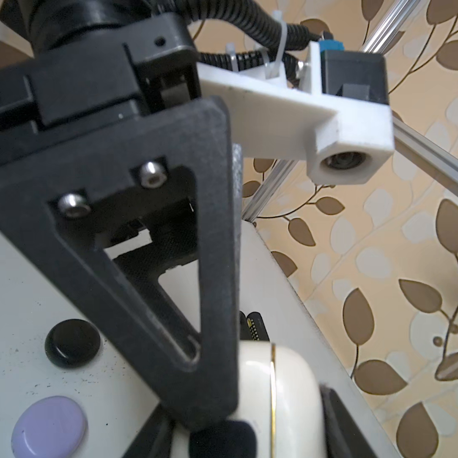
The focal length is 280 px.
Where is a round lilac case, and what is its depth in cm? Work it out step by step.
Location: (50, 427)
Endpoints: (25, 410), (70, 455)
Span in pixels = sqrt((70 - 25)^2 + (455 - 410)^2) = 64 px
Real span ≈ 4.9 cm
Depth = focal length * real span / span in pixels = 280 * 4.9 / 64 = 21.4 cm
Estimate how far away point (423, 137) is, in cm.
60.2
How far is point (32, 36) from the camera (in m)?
0.103
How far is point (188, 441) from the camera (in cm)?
7.4
